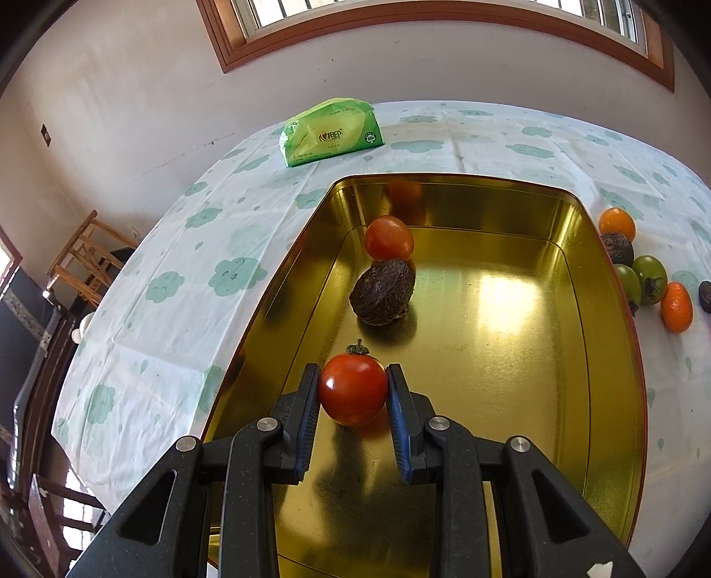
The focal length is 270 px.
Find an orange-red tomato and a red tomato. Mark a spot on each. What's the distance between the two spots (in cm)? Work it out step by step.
Orange-red tomato: pixel (389, 238), depth ≈ 17.2 cm
Red tomato: pixel (353, 388), depth ≈ 10.5 cm
Difference across the image ≈ 7.9 cm
Depth difference = 17.2 - 10.5 = 6.7 cm
Distance = √(difference across the image² + depth difference²) = √(7.9² + 6.7²) = 10.4 cm
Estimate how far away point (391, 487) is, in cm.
10.7
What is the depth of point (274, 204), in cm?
28.4
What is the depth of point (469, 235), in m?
0.19
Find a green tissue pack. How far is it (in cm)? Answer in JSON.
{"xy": [330, 132], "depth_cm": 30.7}
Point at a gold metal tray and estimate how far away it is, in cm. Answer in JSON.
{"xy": [511, 356], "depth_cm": 13.2}
